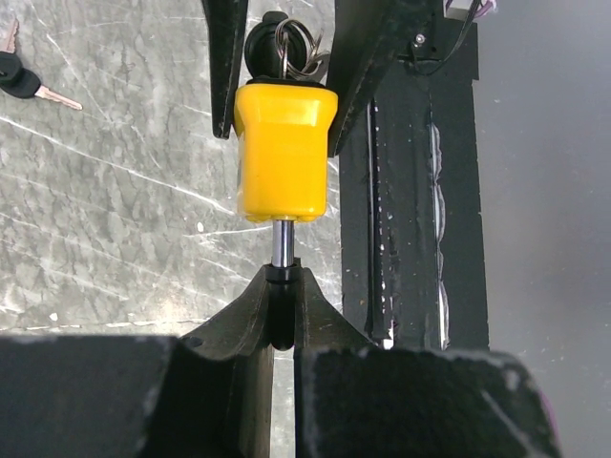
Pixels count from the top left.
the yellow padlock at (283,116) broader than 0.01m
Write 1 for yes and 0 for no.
1
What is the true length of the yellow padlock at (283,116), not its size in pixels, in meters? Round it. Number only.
0.04
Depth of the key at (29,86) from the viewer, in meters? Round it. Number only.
0.31
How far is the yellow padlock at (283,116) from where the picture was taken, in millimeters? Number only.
98
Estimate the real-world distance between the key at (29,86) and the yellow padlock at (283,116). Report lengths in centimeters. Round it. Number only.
32
